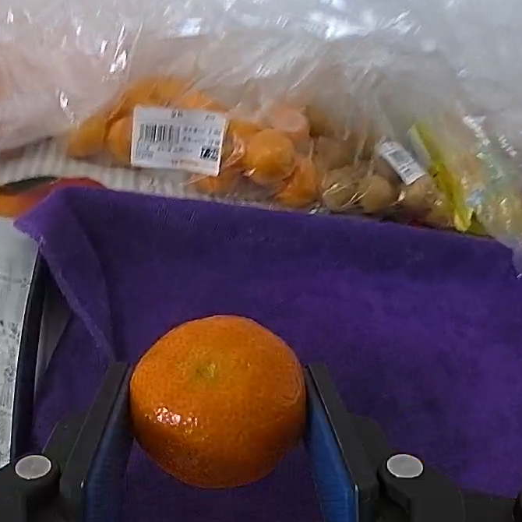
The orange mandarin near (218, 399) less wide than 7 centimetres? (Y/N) Y
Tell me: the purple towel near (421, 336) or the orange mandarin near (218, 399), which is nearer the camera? The nearer one is the orange mandarin.
